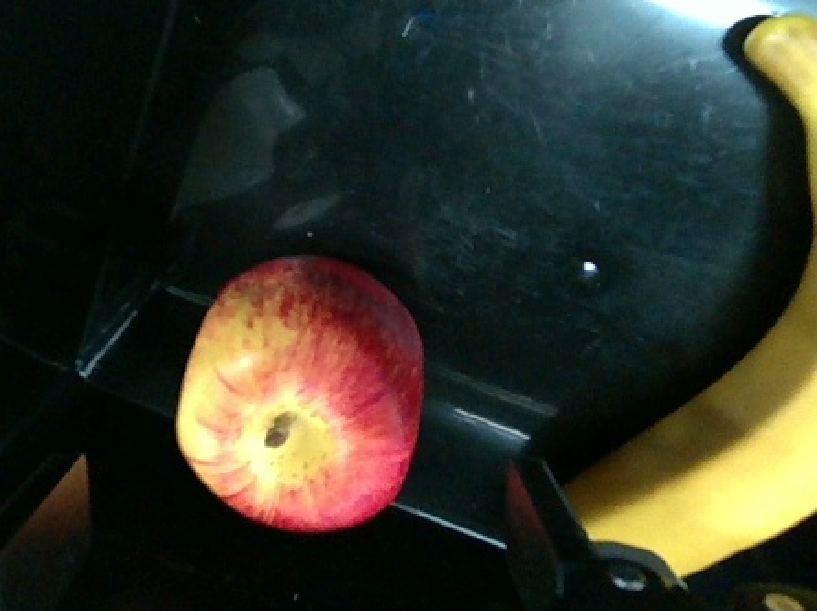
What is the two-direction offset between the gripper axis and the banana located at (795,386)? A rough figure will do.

Right: 135 millimeters, up: 16 millimeters

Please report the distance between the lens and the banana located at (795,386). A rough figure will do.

~194 millimeters

